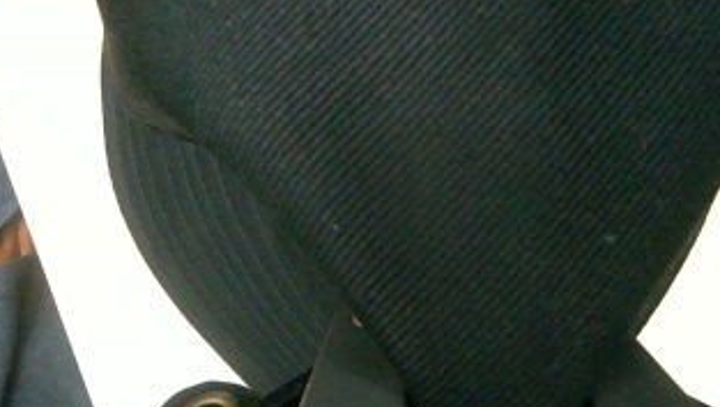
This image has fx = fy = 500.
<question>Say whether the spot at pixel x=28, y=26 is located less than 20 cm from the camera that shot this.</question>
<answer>Nope</answer>
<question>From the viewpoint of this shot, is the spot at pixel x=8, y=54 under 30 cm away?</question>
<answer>Nope</answer>
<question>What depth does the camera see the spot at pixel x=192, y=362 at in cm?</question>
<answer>39.7 cm</answer>
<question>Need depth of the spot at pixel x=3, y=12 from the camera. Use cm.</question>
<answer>47.1 cm</answer>
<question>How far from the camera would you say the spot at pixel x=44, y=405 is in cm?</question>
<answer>43.4 cm</answer>
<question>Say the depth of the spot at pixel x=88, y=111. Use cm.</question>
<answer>44.8 cm</answer>
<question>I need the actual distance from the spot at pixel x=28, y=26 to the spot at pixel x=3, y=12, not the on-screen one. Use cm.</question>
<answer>2.7 cm</answer>
